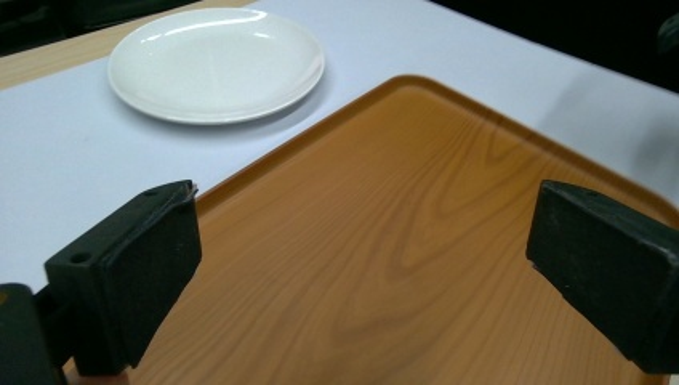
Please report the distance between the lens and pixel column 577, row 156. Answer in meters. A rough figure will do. Somewhere near 0.29 meters.
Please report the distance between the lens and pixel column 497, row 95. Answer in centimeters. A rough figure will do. Looks like 36 centimeters.
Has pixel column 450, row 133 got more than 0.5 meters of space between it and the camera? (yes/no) no
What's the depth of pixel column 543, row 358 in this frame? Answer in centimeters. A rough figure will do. It's about 19 centimeters away.
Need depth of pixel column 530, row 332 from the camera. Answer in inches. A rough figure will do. 8 inches, roughly.
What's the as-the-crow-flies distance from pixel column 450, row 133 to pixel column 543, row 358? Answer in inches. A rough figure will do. About 7 inches, straight-line.
